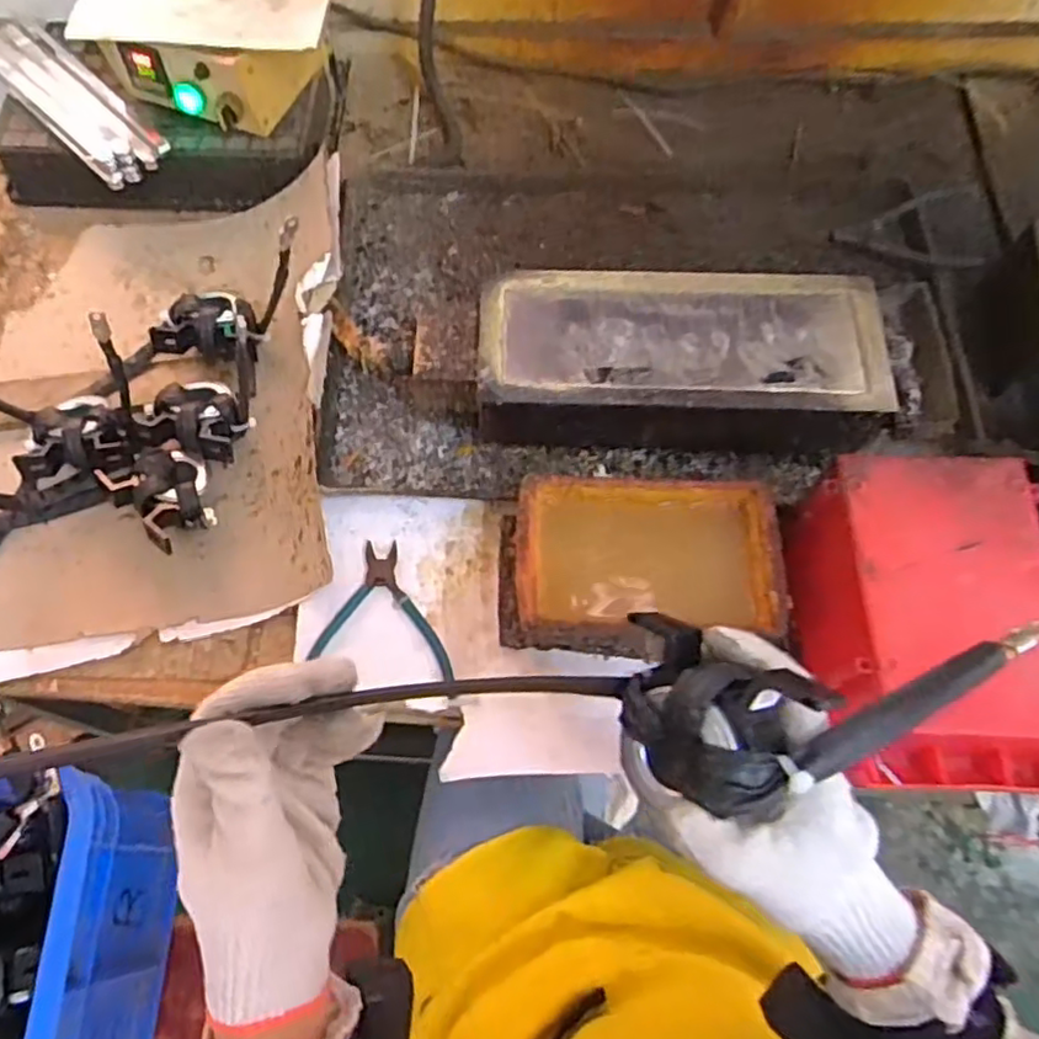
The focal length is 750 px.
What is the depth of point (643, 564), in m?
0.567
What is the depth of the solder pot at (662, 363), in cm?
67.1
